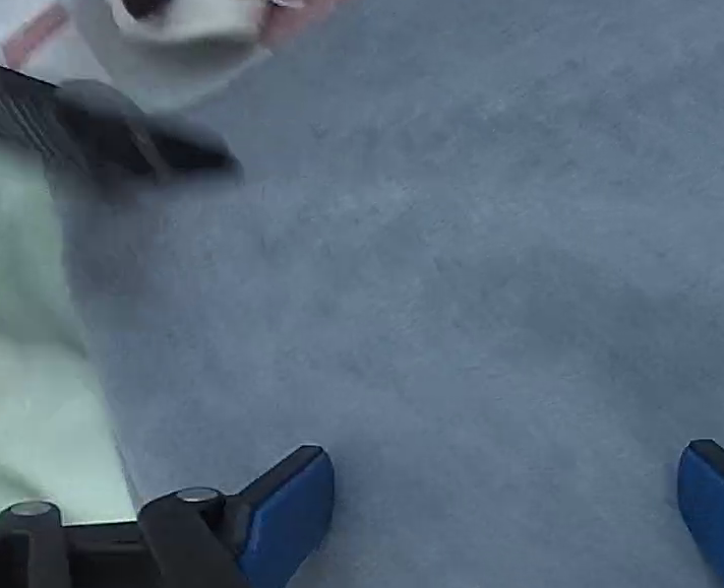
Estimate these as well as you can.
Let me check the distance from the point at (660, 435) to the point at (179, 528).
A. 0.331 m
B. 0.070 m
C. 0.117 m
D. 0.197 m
C.
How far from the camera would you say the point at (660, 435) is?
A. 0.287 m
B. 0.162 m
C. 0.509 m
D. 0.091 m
B.
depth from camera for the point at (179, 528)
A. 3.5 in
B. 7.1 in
A.
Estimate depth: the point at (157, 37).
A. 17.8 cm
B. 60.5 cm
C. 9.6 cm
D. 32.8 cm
D.
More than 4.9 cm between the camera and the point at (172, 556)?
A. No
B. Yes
B.
